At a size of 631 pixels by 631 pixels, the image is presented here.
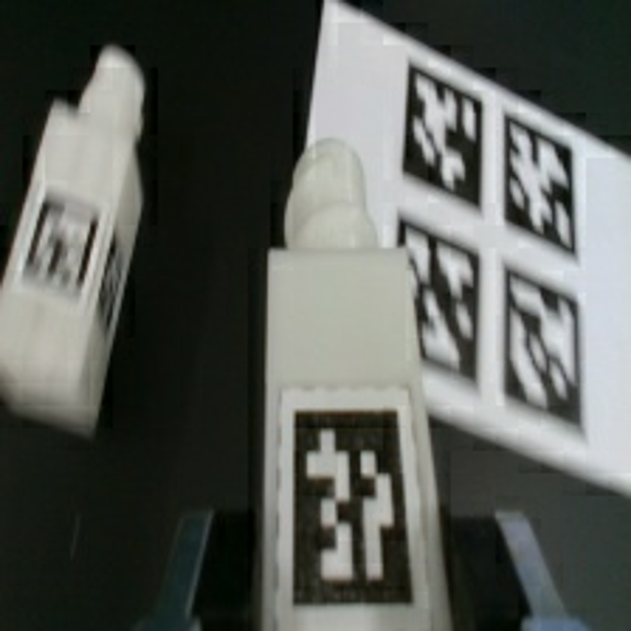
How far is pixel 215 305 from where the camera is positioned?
205mm

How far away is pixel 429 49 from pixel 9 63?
0.22 m

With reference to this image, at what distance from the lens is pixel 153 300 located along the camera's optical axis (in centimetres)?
19.8

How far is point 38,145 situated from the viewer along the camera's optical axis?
0.662ft

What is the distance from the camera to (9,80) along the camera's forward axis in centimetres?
20.6

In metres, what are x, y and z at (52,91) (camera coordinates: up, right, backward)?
(0.058, -0.126, -0.209)

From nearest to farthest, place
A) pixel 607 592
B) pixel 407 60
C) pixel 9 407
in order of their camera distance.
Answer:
pixel 9 407, pixel 607 592, pixel 407 60

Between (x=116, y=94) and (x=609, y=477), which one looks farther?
(x=609, y=477)

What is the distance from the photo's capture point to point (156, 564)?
0.582 feet

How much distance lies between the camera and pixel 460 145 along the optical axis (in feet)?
0.85

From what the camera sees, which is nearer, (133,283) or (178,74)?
(133,283)

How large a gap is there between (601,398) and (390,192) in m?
0.13

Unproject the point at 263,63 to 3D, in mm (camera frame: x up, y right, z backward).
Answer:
(75, -31, -241)

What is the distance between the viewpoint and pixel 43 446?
0.18 meters

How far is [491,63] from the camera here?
0.921 feet

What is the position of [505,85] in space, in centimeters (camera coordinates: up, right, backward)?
(7.9, 11.6, -27.9)

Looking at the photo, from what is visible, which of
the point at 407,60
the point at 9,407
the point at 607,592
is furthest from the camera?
the point at 407,60

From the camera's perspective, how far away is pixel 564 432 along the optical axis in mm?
233

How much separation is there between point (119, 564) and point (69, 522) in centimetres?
2.1

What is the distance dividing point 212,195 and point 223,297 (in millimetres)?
30

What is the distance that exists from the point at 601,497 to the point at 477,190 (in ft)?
0.36

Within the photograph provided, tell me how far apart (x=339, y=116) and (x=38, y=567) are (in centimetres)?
18.0

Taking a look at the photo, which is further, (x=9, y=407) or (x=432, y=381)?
(x=432, y=381)
